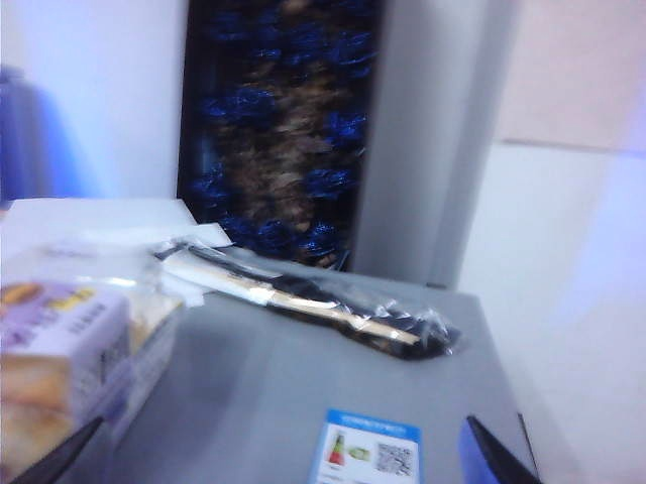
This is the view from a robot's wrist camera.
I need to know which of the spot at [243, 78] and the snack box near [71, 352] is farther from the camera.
The spot at [243, 78]

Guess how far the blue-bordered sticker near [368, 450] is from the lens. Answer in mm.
207 mm

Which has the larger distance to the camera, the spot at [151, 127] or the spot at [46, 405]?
The spot at [151, 127]

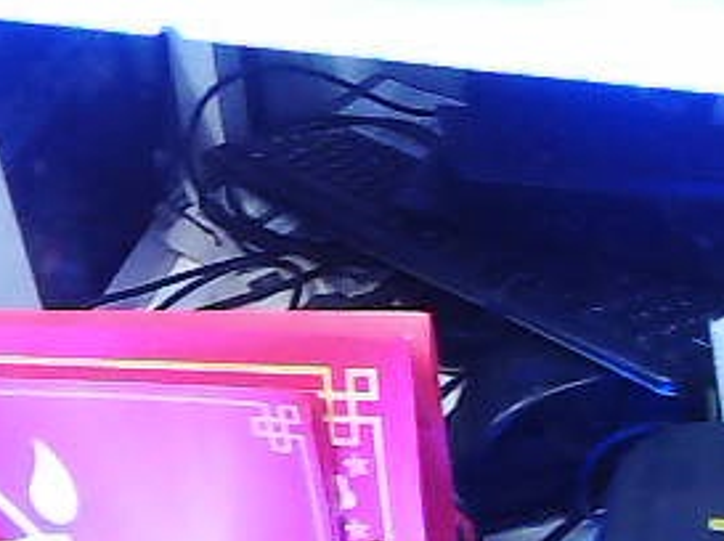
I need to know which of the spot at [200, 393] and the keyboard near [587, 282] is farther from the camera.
The keyboard near [587, 282]

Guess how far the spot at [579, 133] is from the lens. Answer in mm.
811 mm

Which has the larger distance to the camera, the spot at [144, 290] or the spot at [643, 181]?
The spot at [144, 290]

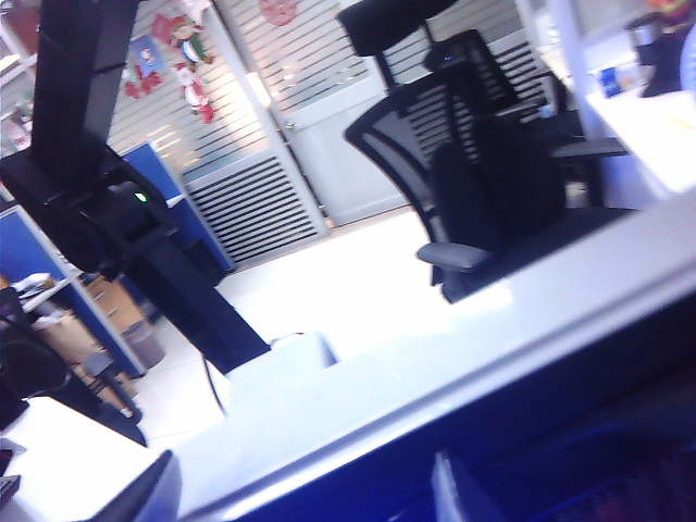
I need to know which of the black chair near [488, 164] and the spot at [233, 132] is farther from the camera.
The spot at [233, 132]

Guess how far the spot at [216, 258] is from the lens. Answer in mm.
3756 mm

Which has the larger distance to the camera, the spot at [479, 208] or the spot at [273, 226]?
The spot at [273, 226]

